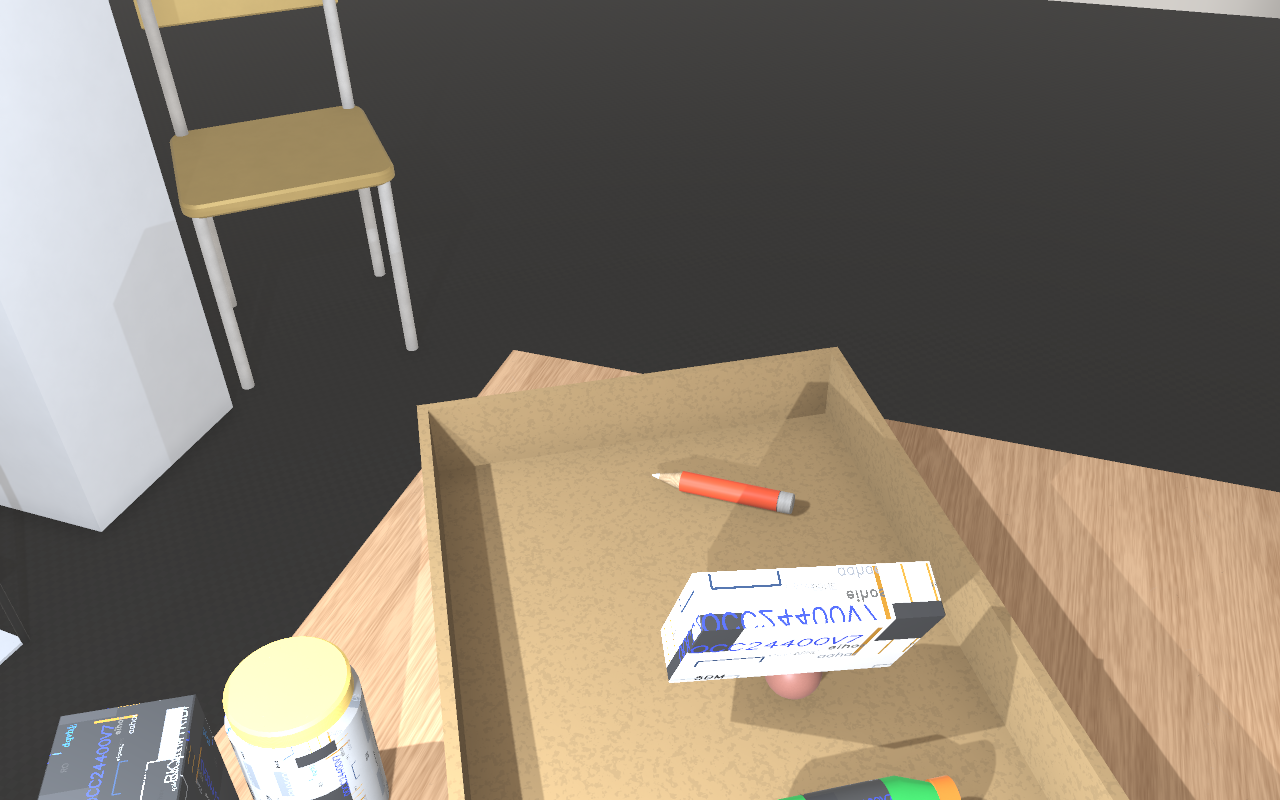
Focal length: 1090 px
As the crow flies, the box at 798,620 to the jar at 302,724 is 307 mm.
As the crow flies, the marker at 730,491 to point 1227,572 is 416 mm.
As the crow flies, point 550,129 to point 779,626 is 3138 mm.
